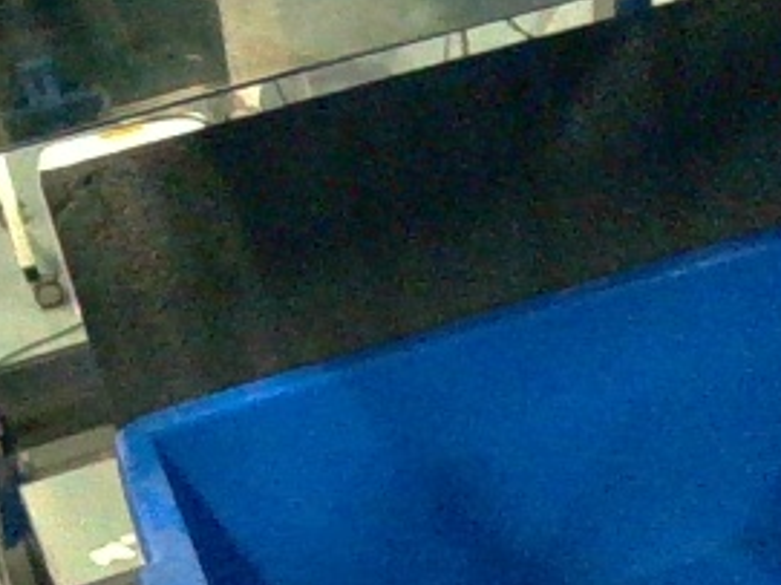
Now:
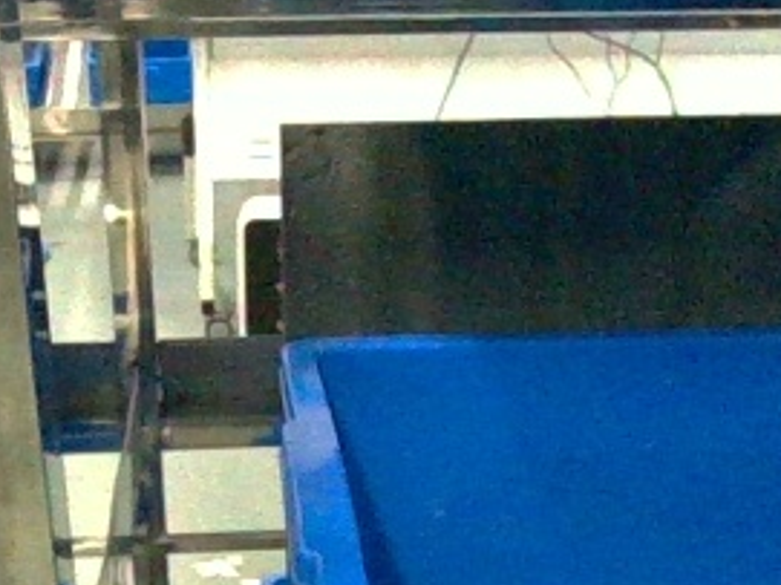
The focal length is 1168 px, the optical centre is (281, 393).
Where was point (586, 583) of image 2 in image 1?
[512, 582]
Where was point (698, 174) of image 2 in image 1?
[530, 117]
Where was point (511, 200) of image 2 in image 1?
[330, 199]
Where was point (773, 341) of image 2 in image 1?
[652, 281]
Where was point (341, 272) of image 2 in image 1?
[157, 330]
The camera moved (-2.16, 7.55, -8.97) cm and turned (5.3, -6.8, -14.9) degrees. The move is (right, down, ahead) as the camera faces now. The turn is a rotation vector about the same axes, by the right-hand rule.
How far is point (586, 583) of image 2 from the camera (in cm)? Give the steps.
In image 1: (512, 582)
Lens distortion: small
Corrected for the turn = (512, 582) rotated by (-5.3, 6.8, 14.9) degrees = (591, 776)
Shift in y = 776 - 583 = 193 px
Pixels from centre = 776 - 393 = 383 px
Depth = (focal length * move down - pixels from centre * move ahead) / shift = (1168 * 7.55 - 383 * (-8.97)) / 193 = (8818.4 - (-3435.51)) / 193 = 12253.91 / 193 = 63.5 cm
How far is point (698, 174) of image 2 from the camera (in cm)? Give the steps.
In image 1: (530, 117)
Lens distortion: small
Corrected for the turn = (530, 117) rotated by (-5.3, 6.8, 14.9) degrees = (724, 313)
Shift in y = 313 - 174 = 139 px
Pixels from centre = 313 - 393 = -80 px
Depth = (focal length * move down - pixels from centre * move ahead) / shift = (1168 * 7.55 - (-80) * (-8.97)) / 139 = (8818.4 - 717.6) / 139 = 8100.8 / 139 = 58.3 cm
